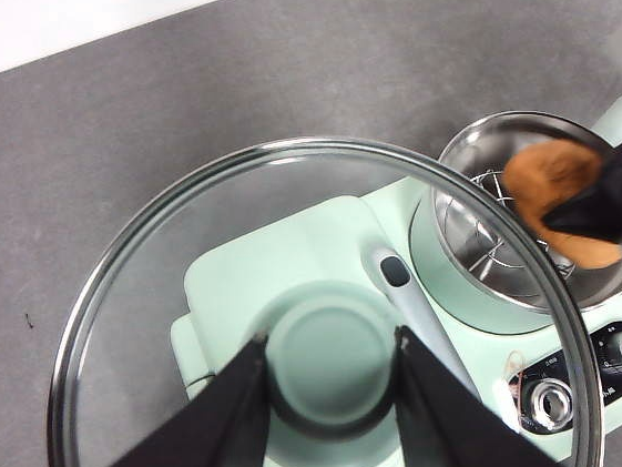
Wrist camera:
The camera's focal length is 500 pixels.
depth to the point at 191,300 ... 15.2 inches.
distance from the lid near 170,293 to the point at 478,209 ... 14.3 inches.
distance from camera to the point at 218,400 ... 3.5 inches.
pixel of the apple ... Can't see any apple.
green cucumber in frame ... False.
